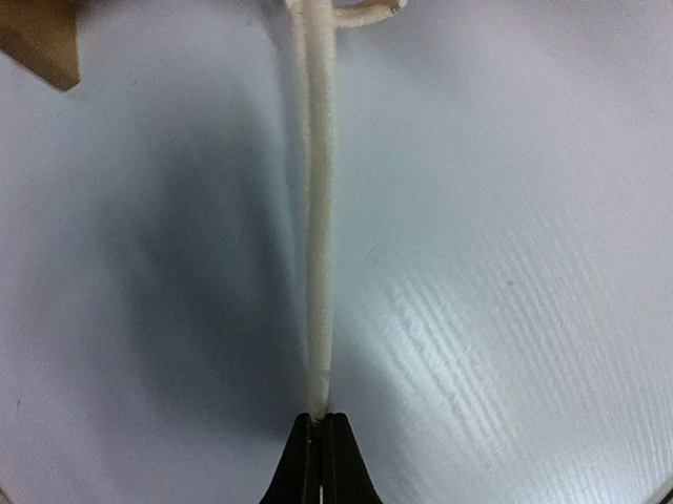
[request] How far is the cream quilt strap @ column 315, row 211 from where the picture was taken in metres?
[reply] 0.100 meters
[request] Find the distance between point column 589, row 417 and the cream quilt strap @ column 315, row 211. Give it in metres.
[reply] 0.122 meters
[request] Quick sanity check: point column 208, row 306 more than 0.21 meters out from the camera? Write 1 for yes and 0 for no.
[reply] 0
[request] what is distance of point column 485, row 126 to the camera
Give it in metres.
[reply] 0.102 meters
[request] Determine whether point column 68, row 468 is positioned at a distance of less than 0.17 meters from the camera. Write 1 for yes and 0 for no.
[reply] 1
